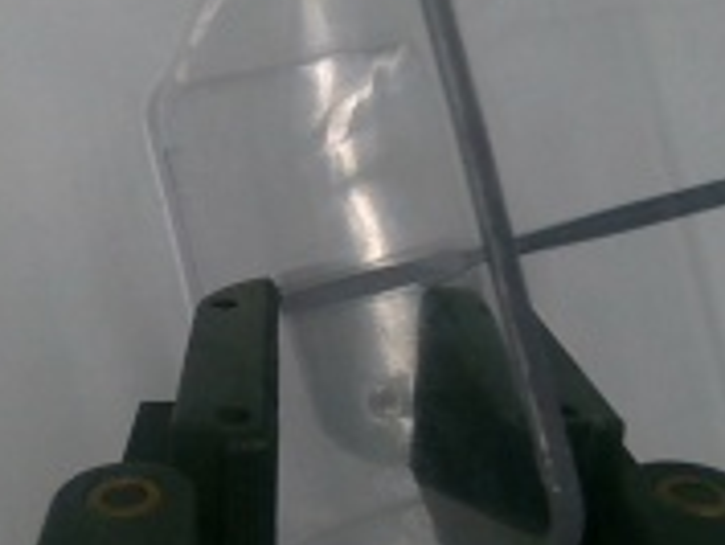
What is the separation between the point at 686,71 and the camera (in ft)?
0.663

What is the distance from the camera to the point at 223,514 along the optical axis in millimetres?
68

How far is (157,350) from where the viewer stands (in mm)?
151

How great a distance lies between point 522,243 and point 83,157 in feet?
0.284

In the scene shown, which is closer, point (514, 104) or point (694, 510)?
point (694, 510)

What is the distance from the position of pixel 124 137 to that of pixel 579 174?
0.093 meters

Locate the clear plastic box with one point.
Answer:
(354,215)

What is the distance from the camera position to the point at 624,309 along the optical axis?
0.190 meters

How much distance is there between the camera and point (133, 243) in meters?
0.151

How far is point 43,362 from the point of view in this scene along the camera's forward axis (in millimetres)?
143

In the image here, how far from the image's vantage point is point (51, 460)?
0.467ft

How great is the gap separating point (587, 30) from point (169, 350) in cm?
11.0

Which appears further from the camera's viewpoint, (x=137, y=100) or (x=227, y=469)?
(x=137, y=100)

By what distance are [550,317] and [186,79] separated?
85mm

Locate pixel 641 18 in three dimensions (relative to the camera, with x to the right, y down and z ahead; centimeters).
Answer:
(5.8, -5.4, 19.9)

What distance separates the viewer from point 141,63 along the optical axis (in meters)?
0.155

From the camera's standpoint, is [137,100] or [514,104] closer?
[137,100]

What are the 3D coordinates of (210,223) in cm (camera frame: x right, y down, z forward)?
(-2.6, -0.8, 15.2)
